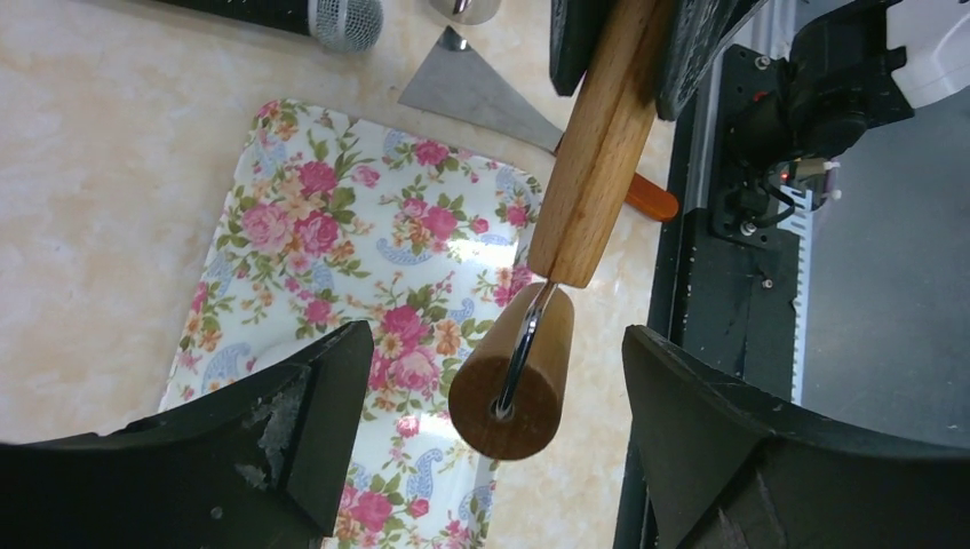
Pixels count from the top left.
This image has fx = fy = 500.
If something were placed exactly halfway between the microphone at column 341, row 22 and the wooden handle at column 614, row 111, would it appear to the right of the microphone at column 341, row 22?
yes
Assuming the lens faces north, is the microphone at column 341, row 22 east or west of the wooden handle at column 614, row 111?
west
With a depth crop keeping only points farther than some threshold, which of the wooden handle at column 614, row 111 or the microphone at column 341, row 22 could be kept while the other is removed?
the microphone
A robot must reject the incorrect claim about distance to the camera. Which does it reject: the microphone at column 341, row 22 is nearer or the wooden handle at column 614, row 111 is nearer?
the microphone is nearer
